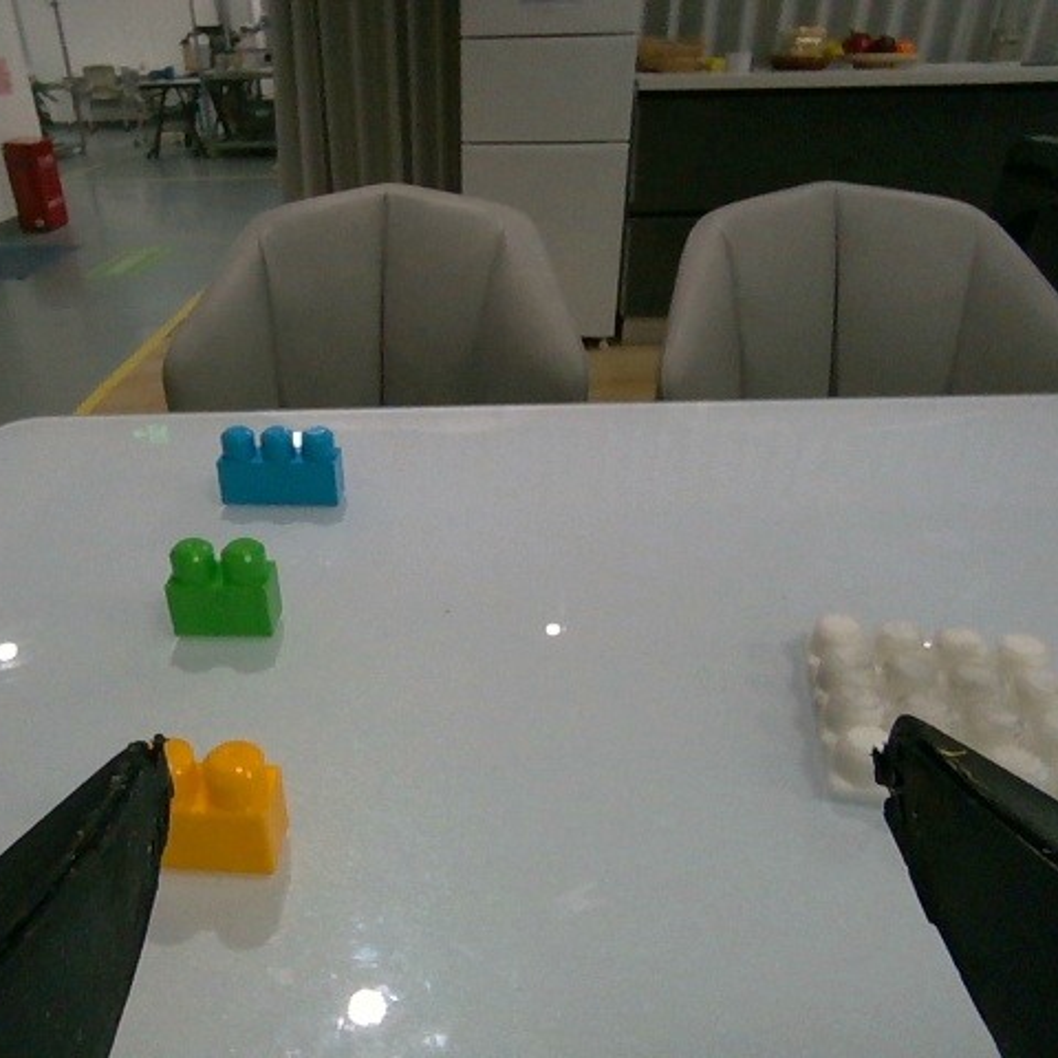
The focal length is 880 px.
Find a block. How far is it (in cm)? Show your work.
Position in the image: (223, 805)
Edge pixels: (225, 874), (227, 741)
Size in the image = √((227 - 225)² + (874 - 741)²) = 133 px
Physical size ≈ 6.2 cm
Depth = focal length · physical size / size in the image = 880 · 6.2 / 133 = 41.0 cm
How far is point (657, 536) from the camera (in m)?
0.657
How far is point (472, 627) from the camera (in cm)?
55.9
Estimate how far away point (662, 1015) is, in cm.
33.4
